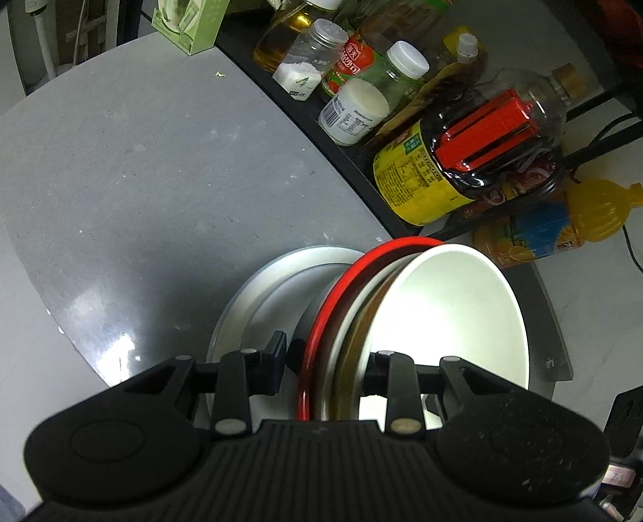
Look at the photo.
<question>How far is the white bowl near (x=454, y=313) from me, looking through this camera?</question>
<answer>About 19.7 centimeters.</answer>
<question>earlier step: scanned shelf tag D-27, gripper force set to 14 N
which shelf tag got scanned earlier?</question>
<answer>D-27</answer>
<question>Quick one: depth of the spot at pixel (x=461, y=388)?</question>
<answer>About 7.3 centimeters.</answer>
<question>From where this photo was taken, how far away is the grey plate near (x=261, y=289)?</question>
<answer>About 19.4 centimeters.</answer>
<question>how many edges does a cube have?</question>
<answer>12</answer>
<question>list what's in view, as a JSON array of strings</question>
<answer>["table", "stacked bowls and plates", "bottles", "jars", "black rack", "green container", "black gripper"]</answer>
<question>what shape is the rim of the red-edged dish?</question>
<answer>round</answer>
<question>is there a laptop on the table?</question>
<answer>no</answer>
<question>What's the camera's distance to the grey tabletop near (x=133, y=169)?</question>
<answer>About 20.0 centimeters.</answer>
